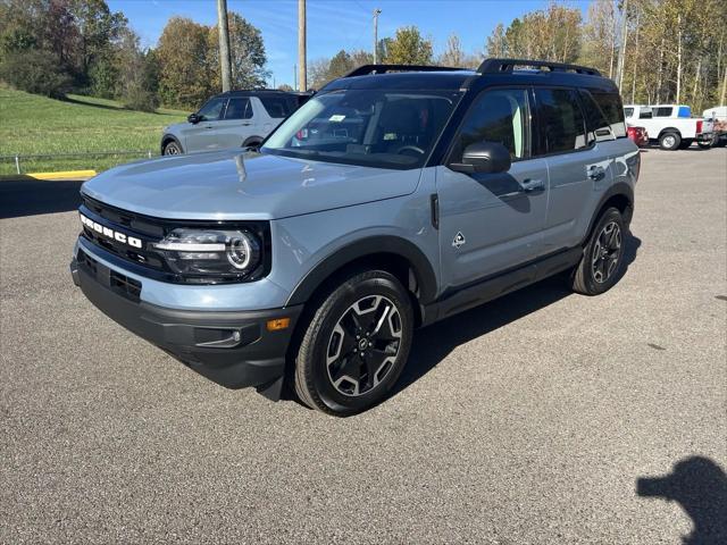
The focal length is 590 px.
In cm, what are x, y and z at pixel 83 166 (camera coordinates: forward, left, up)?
(1546, 733, 278)

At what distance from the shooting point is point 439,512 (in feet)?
8.34

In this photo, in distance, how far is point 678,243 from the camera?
743cm

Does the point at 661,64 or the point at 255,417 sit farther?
the point at 661,64

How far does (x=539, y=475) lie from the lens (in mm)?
2803

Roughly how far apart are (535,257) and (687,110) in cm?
2442

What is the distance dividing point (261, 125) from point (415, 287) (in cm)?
920

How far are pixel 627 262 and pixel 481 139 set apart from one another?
3.61 m

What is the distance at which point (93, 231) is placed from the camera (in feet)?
11.0

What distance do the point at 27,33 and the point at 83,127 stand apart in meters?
33.8

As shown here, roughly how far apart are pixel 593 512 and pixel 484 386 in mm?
1169

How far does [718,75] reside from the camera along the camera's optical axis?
4244 centimetres

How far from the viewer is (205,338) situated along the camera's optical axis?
8.91 feet

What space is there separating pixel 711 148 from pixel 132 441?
29.0m

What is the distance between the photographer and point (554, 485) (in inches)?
107

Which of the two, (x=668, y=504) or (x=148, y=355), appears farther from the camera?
(x=148, y=355)

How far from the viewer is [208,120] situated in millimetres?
12203

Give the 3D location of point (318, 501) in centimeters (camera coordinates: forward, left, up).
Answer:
(260, 20, -101)

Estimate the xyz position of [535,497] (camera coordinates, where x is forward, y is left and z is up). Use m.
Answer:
(2.64, -0.77, -1.01)

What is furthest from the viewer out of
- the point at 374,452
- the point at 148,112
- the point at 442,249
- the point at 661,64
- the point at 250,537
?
the point at 148,112

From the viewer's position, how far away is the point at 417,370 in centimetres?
387

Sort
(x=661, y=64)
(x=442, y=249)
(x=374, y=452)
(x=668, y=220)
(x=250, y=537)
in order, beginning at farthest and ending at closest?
(x=661, y=64), (x=668, y=220), (x=442, y=249), (x=374, y=452), (x=250, y=537)

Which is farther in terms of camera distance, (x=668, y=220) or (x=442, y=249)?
(x=668, y=220)
